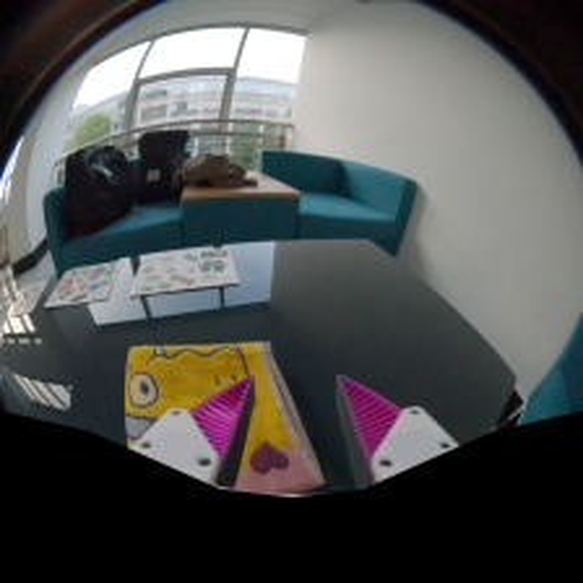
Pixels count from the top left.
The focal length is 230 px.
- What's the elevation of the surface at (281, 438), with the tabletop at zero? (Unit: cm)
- roughly 2.4 centimeters
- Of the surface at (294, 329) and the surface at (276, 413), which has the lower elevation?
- the surface at (294, 329)
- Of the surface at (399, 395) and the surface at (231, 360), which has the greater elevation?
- the surface at (231, 360)
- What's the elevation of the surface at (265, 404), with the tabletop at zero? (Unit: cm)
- roughly 2.3 centimeters
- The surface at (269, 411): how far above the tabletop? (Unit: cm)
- roughly 2.3 centimeters
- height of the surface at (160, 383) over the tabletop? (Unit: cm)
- roughly 2.9 centimeters
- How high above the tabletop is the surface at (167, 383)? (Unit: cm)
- roughly 2.9 centimeters
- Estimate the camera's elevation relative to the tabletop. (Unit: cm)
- roughly 23.2 centimeters
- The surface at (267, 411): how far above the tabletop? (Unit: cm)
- roughly 2.3 centimeters
